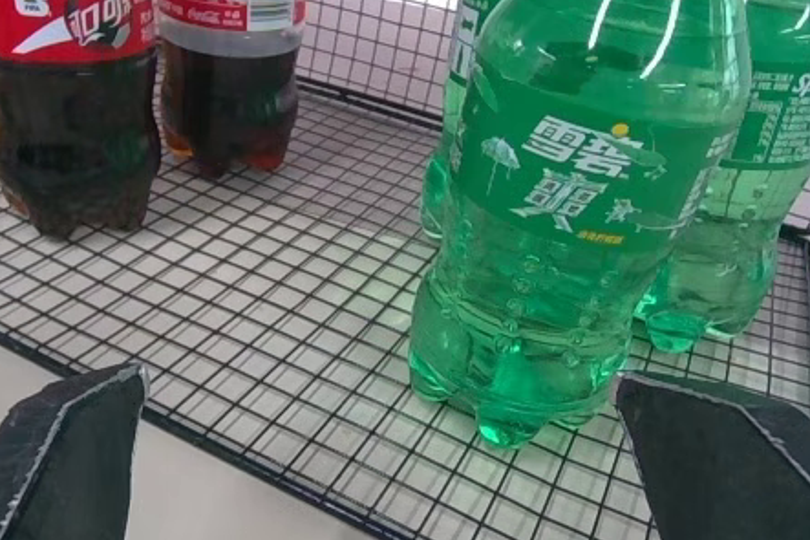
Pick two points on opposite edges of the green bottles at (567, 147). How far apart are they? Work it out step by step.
Actual span ≈ 6.0 cm
Endpoints: (461, 123), (709, 180)
Apparent span = √((709 − 461)² + (180 − 123)²) = 254 px
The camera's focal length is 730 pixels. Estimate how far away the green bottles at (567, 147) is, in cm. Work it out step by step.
Depth = focal length × actual span / apparent span = 730 × 6.0 / 254 = 17.2 cm
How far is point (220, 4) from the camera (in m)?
0.300
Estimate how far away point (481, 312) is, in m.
0.203
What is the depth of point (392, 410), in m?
0.234
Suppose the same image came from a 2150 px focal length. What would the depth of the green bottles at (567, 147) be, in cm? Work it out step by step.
Depth = focal length × actual span / apparent span = 2150 × 6.0 / 254 = 50.8 cm
